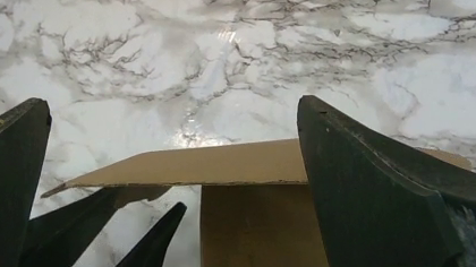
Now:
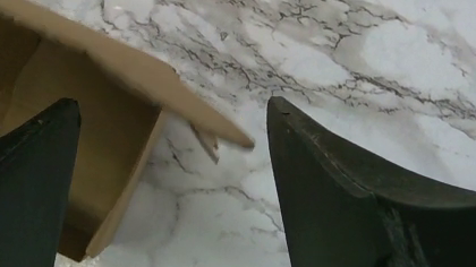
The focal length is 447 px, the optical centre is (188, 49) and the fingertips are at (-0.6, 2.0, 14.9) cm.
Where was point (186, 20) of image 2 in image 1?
[304, 33]
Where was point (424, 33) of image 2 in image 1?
out of view
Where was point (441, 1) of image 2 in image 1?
out of view
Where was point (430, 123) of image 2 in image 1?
out of view
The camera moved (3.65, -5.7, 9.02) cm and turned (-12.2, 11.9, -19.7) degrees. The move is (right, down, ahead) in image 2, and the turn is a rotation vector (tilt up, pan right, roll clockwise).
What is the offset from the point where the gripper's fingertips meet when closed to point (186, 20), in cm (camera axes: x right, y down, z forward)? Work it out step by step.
In image 1: (304, 33)
Lens distortion: small
Without the rotation = (304, 33) rotated by (12.2, -11.9, 19.7) degrees = (226, -36)
Shift in y = -36 − 20 = -56 px
Pixels from centre = -36 − 49 = -85 px
Depth = (focal length × move down − pixels from centre × move ahead) ÷ shift = (447 × (-5.7) − (-85) × 9.02) ÷ (-56) = (-2547.9 − (-766.7)) ÷ (-56) = -1781.2 ÷ (-56) = 31.8 cm
Right of the camera = (x − centre x) × depth ÷ focal length = (186 − 188) × 31.8 ÷ 447 = -0.1 cm
Down from the camera = (y − centre y) × depth ÷ focal length = (20 − 49) × 31.8 ÷ 447 = -2.1 cm
Offset = (right, down, depth) − fingertips = (-0.1, -2.1, 31.8) − (-0.6, 2.0, 14.9) = (0.5, -4.1, 16.9) cm
Between the fingers? no
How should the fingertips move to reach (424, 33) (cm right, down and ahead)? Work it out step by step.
In image 1: out of view, so can't triangulate
Depth by eye ≈ 29.2 cm
Right of the camera ≈ 15.6 cm
Down from the camera ≈ -1.1 cm
Offset = (right, down, depth) − fingertips = (15.6, -1.1, 29.2) − (-0.6, 2.0, 14.9) = (16.2, -3.1, 14.3) cm
Between the fingers? no
